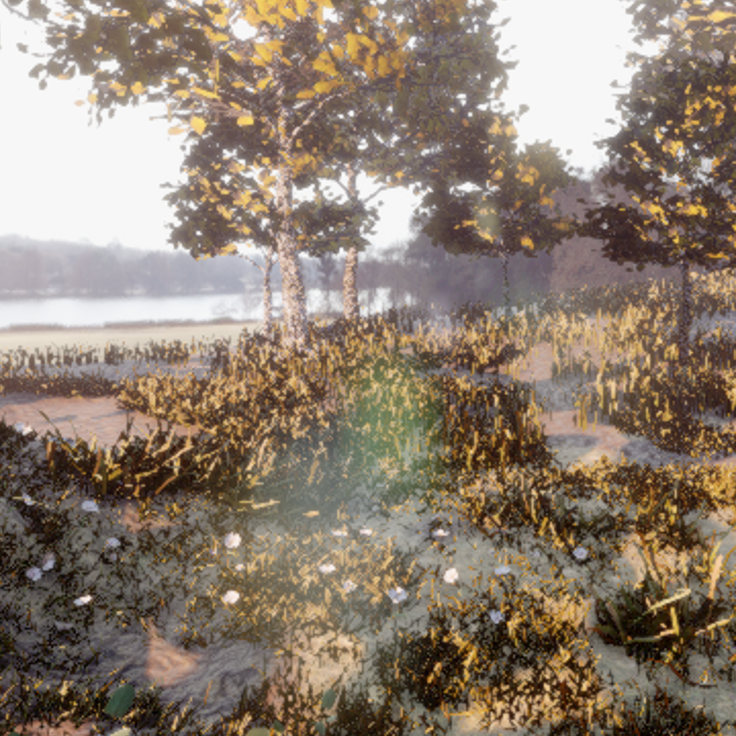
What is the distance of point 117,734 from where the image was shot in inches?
219

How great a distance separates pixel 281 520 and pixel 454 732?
5904 mm

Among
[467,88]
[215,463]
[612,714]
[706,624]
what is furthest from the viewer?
[467,88]

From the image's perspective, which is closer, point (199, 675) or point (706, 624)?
point (706, 624)

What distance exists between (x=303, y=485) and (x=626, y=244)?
1320 centimetres

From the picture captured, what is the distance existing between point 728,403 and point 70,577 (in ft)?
58.7

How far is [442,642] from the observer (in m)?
9.84

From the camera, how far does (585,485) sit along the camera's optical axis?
15.3 metres

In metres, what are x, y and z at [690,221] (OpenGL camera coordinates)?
(11.47, 5.16, -21.33)

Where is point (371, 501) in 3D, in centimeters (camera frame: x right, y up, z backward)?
(20, -281, -1517)

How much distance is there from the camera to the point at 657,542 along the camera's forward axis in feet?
38.8

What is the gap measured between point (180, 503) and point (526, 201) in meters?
25.2

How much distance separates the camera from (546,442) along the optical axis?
1860 centimetres

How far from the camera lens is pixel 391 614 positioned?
395 inches

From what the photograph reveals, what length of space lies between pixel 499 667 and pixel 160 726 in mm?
4126

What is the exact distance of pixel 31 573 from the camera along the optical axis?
10199 millimetres

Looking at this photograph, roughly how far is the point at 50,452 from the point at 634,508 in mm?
11155

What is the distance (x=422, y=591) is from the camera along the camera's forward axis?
36.7ft

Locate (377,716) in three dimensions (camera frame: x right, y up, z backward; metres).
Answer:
(0.22, -4.09, -8.71)

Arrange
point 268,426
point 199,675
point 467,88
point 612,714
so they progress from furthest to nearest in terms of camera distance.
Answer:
point 467,88
point 268,426
point 199,675
point 612,714

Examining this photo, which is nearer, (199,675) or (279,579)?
(199,675)

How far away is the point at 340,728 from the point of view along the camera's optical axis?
26.8ft

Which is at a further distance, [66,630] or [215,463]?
[215,463]
